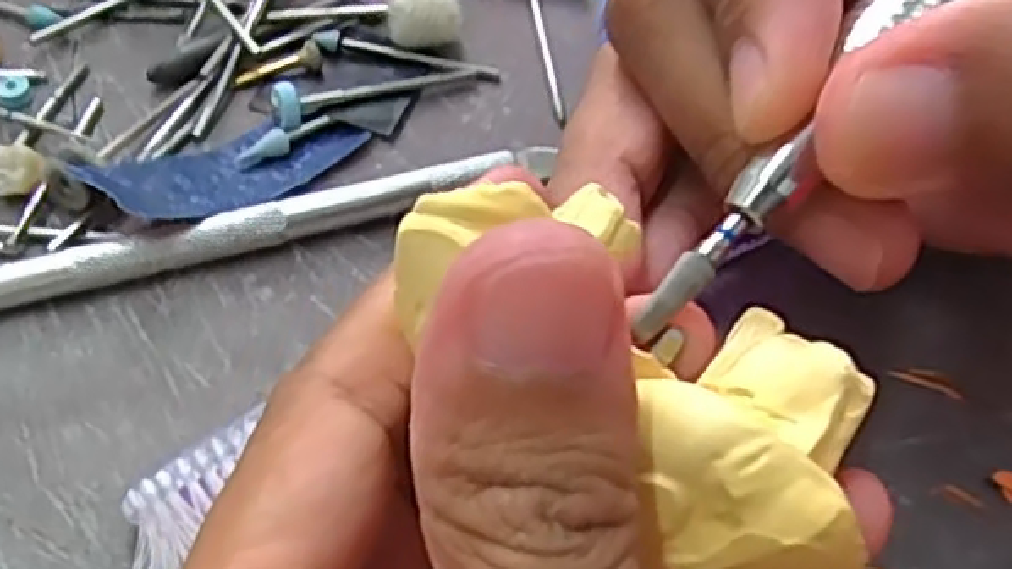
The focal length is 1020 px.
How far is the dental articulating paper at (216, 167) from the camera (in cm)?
20.2
